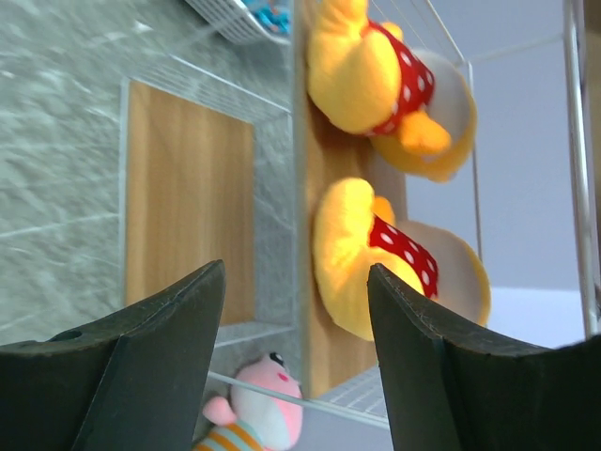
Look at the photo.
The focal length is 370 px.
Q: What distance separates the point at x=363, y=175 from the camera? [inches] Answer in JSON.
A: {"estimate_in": 12.8}
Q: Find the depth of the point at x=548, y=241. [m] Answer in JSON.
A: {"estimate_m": 0.645}
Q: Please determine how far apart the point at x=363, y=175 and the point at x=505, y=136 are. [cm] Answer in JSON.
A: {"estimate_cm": 39.2}
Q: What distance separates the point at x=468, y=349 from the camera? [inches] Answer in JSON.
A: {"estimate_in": 2.5}
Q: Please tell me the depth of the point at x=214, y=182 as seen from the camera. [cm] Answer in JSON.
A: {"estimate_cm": 48.9}
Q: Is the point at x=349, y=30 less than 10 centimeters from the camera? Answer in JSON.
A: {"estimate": false}
